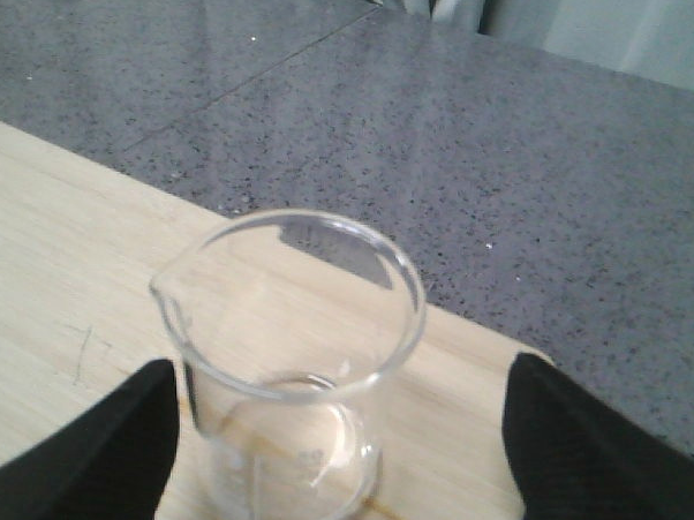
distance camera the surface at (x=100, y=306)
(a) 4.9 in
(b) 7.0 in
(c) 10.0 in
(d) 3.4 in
b
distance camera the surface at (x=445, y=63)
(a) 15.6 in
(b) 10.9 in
a
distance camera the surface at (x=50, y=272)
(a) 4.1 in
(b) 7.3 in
b
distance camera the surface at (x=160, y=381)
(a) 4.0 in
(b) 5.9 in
a
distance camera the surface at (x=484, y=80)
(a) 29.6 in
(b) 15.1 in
b
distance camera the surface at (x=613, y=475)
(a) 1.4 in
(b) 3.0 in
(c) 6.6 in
b
